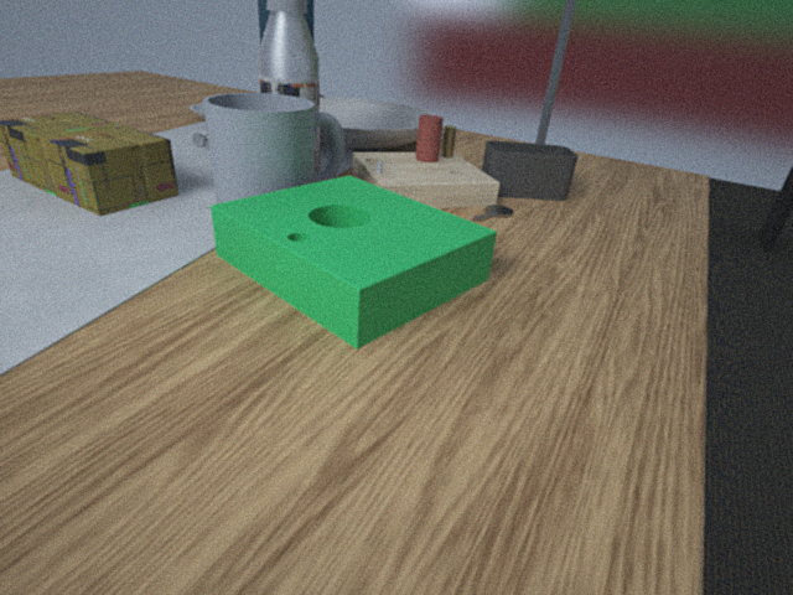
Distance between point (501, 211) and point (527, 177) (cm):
5.8
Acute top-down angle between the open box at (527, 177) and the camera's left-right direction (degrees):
1
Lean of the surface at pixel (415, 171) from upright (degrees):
90
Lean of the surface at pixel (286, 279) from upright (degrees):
0
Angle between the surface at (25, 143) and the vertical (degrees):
0
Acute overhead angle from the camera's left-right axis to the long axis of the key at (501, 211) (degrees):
54
